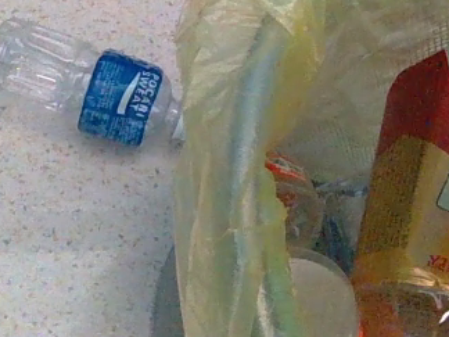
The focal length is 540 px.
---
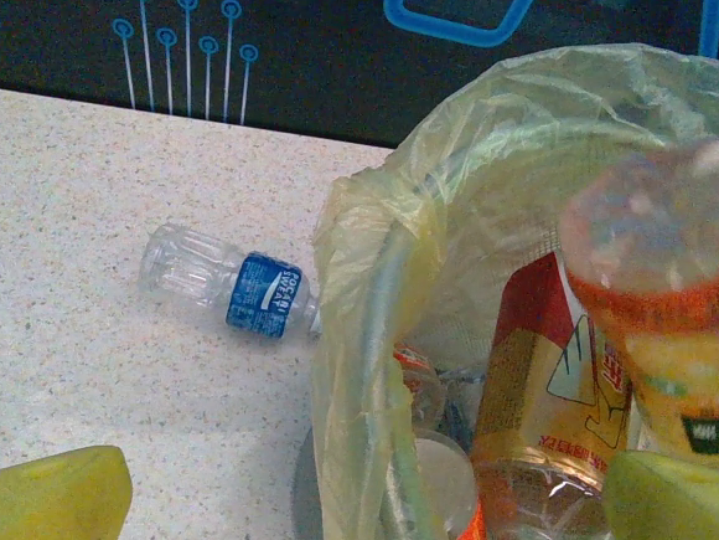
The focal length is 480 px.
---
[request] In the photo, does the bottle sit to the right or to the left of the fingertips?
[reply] right
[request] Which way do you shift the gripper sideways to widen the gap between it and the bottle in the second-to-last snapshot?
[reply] left
